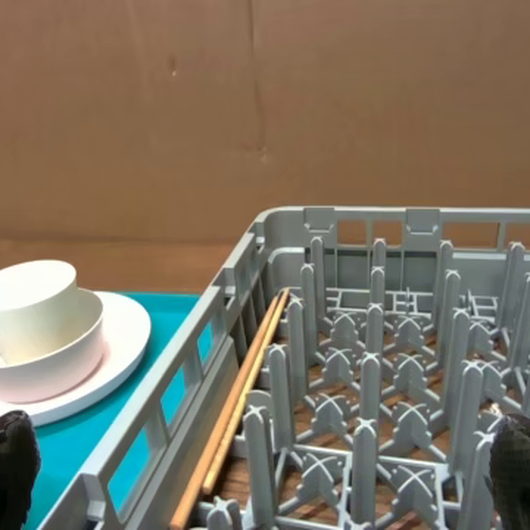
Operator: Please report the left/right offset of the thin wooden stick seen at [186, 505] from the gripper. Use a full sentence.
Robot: In the left-right direction, the thin wooden stick seen at [186, 505] is displaced from the claw by 42 millimeters left.
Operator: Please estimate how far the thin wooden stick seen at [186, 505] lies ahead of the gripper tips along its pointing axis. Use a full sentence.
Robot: Depth-wise, along the approach, the thin wooden stick seen at [186, 505] lies in front of the fingers by 108 millimeters.
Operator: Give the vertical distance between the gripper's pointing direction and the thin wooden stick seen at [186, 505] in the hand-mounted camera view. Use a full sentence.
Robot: In the tool frame, the up-or-down offset from the tool line to the thin wooden stick seen at [186, 505] is 156 millimeters down.
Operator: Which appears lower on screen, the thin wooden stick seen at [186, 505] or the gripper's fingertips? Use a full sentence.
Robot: The thin wooden stick seen at [186, 505] is lower in the photo.
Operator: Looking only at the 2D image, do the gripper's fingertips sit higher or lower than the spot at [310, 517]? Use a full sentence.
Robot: In the 2D image, the gripper's fingertips appear higher than the spot at [310, 517].
